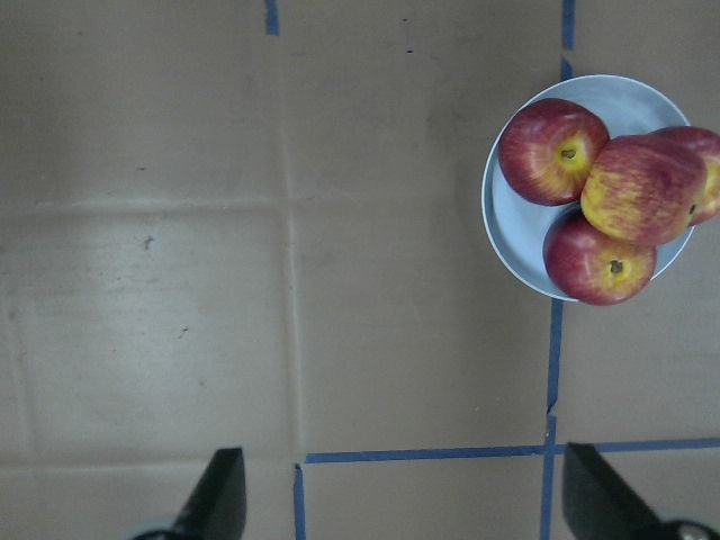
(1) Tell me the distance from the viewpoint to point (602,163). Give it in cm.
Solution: 34.7 cm.
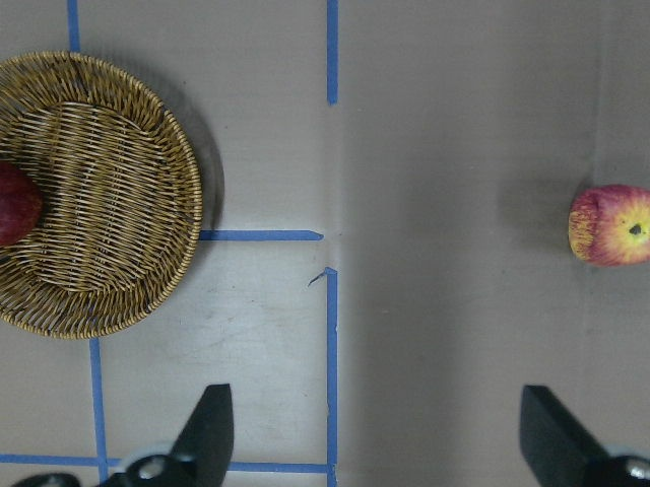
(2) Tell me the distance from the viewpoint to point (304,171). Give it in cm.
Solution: 43.6 cm.
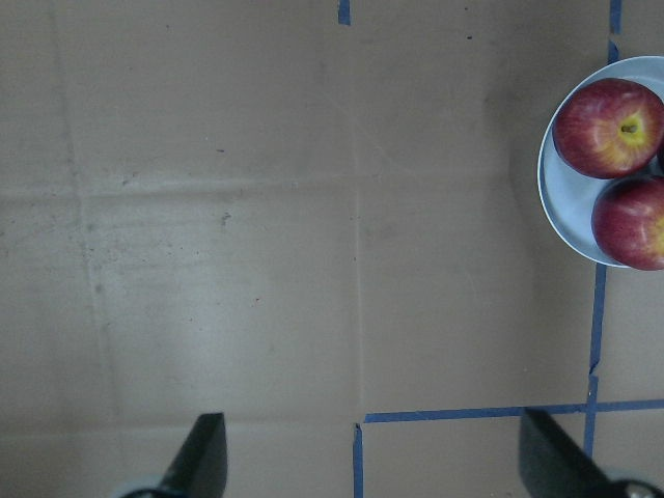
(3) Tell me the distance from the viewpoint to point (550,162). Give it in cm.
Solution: 43.1 cm.
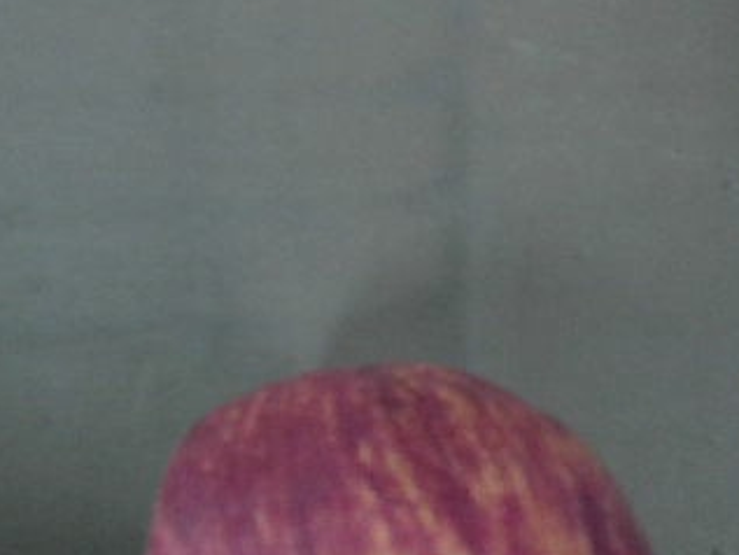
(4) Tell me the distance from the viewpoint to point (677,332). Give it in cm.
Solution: 18.4 cm.
